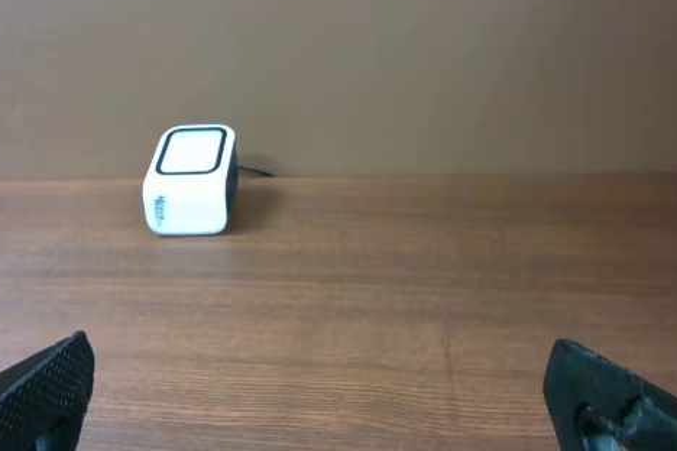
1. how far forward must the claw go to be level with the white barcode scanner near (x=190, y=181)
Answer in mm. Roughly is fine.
380
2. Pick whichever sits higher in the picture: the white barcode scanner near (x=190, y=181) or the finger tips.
the white barcode scanner near (x=190, y=181)
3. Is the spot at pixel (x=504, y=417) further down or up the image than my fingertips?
down
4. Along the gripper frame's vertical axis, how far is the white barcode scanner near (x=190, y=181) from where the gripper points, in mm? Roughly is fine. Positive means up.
-126
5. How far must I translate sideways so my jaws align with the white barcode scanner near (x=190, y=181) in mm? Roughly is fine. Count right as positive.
-139
